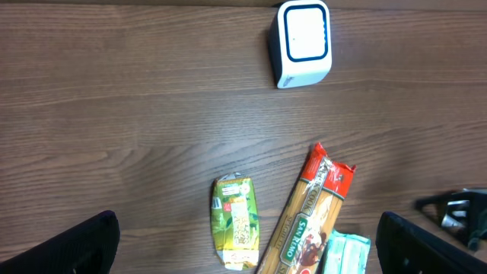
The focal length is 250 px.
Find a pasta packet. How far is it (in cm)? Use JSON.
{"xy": [233, 205], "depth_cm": 37.3}
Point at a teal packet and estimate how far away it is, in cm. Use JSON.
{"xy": [347, 246], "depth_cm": 40.1}
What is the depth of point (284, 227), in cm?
40.1
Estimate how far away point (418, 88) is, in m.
0.506
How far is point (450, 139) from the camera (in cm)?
50.2
